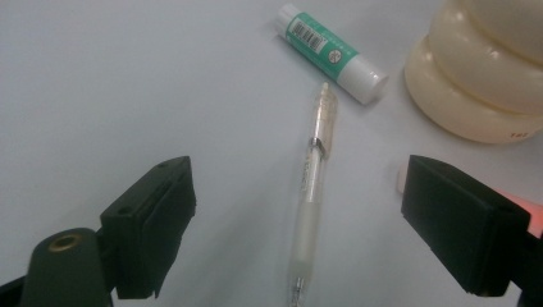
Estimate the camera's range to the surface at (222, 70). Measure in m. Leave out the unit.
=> 0.205
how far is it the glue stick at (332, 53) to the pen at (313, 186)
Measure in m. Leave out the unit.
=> 0.097
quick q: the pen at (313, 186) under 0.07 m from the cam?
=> no
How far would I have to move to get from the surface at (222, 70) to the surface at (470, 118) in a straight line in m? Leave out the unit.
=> 0.170
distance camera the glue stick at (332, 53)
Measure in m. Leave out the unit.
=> 0.196
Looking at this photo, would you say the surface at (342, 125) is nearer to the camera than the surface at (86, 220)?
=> no
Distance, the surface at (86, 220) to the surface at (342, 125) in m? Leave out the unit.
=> 0.162
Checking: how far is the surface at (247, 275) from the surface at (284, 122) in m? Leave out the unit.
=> 0.098
